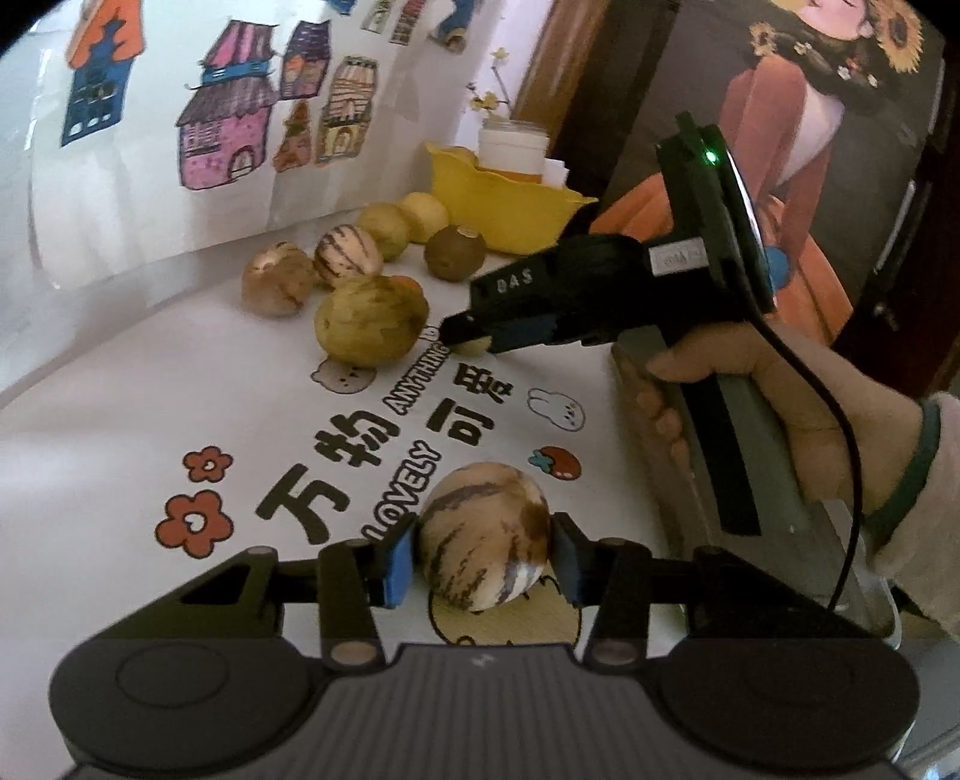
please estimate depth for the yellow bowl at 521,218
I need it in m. Looks like 0.459 m.
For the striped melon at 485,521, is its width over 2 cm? Yes
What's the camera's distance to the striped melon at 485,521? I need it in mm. About 129 mm.
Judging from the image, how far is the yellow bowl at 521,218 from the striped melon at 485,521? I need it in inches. Straight line: 16.4 in.
